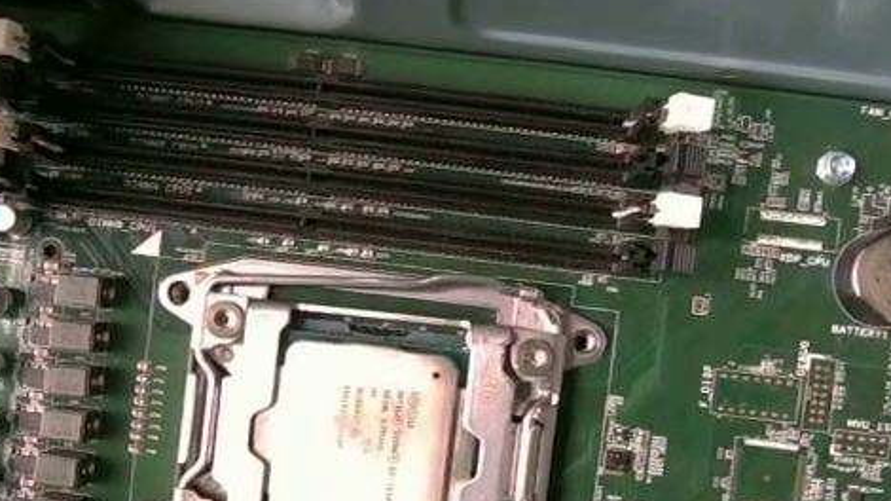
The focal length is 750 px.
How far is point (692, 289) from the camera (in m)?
0.171
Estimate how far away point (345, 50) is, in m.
0.173
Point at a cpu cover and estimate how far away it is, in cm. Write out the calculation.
Pixel: (507, 437)
Edge pixels: (185, 417), (551, 458)
Apparent span = √((551 − 185)² + (458 − 417)²) = 368 px
True span ≈ 8.3 cm
Depth = focal length × true span ÷ apparent span = 750 × 8.3 ÷ 368 = 16.9 cm
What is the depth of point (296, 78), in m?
0.171
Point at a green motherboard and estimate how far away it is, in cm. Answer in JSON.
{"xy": [738, 344], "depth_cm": 17.1}
